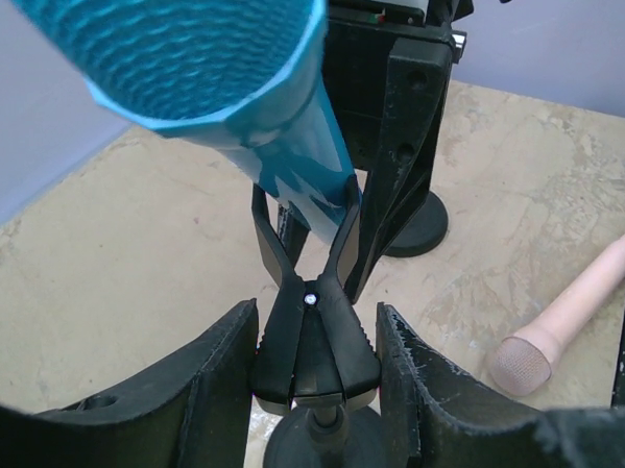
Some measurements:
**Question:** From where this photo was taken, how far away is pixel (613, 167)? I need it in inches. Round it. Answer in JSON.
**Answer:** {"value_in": 22}

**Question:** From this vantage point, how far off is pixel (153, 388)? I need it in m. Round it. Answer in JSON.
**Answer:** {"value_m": 0.08}

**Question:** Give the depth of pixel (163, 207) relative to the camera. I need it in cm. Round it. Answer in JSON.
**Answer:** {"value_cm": 58}

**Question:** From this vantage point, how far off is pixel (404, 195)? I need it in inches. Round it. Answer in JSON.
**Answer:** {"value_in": 8}

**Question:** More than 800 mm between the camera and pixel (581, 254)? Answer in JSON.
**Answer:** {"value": false}

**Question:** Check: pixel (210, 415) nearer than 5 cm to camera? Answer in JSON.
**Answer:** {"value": false}

